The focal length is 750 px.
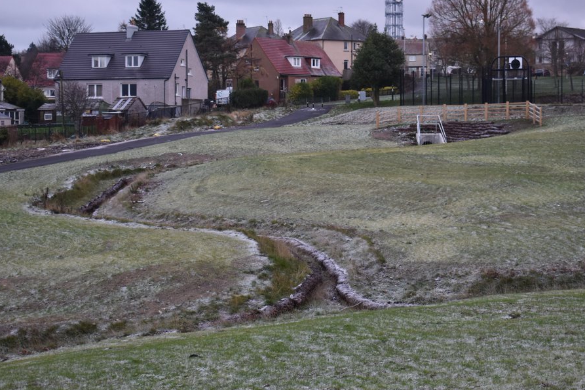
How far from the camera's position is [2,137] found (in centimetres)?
5903

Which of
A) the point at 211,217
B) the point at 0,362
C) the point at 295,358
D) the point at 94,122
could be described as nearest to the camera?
the point at 295,358

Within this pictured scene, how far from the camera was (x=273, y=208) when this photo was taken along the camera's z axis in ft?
102

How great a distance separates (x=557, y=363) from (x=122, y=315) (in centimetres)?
1074

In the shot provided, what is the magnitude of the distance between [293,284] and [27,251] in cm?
943

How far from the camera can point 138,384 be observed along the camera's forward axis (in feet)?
36.3

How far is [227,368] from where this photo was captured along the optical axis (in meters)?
11.6

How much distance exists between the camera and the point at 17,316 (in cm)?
1772

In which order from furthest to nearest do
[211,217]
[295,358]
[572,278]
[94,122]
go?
1. [94,122]
2. [211,217]
3. [572,278]
4. [295,358]

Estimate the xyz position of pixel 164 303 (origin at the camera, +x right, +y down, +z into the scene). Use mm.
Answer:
(-3163, 2677, 18643)

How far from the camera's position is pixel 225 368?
1166 cm

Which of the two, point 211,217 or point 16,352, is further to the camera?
point 211,217

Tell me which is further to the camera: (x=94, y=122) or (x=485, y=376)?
(x=94, y=122)

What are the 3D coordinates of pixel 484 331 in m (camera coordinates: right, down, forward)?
(3.28, 2.33, 12.84)

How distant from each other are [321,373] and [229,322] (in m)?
6.77

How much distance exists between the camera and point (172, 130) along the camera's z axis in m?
65.9

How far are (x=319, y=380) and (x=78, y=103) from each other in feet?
214

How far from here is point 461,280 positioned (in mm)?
19995

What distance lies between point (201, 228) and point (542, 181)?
46.8 feet

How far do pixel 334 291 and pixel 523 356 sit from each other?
395 inches

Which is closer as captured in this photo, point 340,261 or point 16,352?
point 16,352

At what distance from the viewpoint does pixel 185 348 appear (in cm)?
1325

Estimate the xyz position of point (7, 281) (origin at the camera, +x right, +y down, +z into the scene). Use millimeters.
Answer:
(-7739, 2345, 20608)
